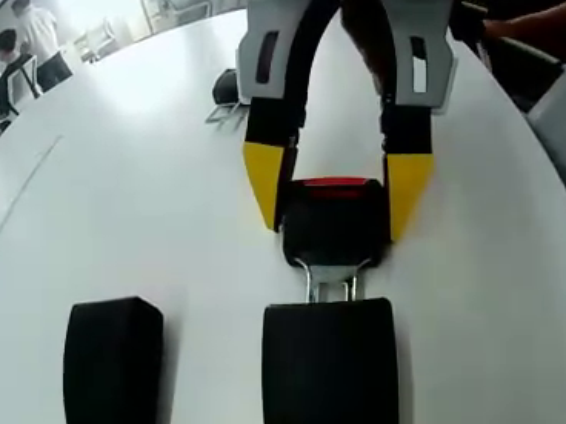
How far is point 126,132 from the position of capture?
1.070ft

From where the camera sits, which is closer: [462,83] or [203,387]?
[203,387]

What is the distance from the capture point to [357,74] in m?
0.310

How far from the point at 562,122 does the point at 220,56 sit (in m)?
0.406

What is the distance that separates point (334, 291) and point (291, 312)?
0.127 feet

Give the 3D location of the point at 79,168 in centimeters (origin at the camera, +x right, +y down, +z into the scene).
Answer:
(-22.5, -6.1, 31.0)

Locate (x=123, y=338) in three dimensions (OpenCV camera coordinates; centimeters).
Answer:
(-7.9, 5.6, 13.5)

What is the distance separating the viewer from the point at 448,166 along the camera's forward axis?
0.206 metres

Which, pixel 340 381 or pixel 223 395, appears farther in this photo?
pixel 223 395

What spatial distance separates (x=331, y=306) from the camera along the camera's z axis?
0.413ft

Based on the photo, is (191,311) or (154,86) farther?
(154,86)

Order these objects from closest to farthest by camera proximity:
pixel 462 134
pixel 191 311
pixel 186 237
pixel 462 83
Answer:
pixel 191 311, pixel 186 237, pixel 462 134, pixel 462 83

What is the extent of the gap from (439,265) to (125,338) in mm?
166

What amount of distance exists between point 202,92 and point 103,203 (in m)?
0.163

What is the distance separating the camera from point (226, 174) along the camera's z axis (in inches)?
9.32

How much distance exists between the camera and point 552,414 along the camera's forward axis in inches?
3.63

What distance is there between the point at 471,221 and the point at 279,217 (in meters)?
0.114

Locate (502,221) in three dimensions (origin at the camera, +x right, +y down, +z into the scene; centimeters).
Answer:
(13.4, 0.0, 16.9)

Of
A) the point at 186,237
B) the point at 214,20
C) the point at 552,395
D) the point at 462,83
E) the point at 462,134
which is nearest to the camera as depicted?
the point at 552,395

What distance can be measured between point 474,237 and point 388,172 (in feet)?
0.229

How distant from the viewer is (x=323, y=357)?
0.111m

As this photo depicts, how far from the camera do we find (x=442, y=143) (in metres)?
0.222

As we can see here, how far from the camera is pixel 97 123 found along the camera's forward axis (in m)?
0.375
